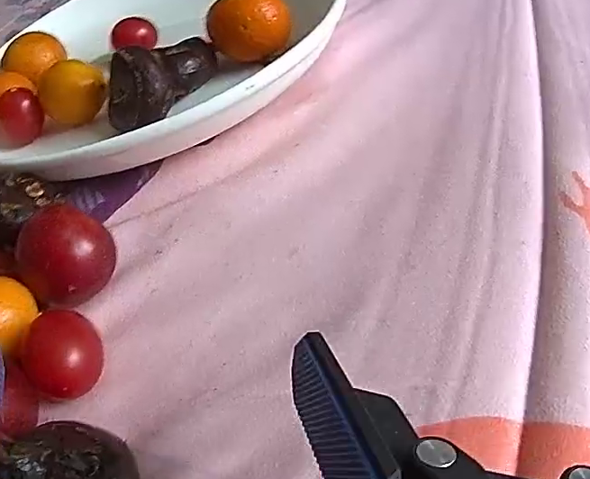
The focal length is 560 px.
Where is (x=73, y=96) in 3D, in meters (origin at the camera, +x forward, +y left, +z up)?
(0.270, 0.115, 0.076)

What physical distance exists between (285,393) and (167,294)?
0.213 feet

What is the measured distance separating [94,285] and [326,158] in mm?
110

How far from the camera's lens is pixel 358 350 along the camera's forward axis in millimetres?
167

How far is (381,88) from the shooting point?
0.871 feet

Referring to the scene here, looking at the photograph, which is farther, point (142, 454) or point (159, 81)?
point (159, 81)

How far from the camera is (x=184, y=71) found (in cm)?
27.0

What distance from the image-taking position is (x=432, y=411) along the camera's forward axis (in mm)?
147

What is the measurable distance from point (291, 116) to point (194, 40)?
7.1 cm

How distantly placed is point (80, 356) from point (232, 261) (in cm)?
6.7

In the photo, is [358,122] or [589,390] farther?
[358,122]

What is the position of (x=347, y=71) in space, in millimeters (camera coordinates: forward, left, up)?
(283, -30, 87)

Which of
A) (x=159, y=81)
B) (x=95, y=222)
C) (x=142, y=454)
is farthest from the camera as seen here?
(x=159, y=81)

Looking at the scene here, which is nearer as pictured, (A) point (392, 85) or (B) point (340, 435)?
(B) point (340, 435)

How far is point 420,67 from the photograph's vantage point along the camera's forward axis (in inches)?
10.65

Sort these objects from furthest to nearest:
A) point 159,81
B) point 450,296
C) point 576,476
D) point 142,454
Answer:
point 159,81
point 450,296
point 142,454
point 576,476

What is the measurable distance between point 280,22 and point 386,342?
0.178 meters

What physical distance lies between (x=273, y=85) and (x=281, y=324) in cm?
10.9

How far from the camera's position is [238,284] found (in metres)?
0.198

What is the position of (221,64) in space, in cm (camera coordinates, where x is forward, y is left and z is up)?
(29.8, 3.9, 9.8)

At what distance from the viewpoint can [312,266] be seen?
0.644 feet

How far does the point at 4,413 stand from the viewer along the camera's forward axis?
14.5 cm

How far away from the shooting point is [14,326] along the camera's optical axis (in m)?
0.172
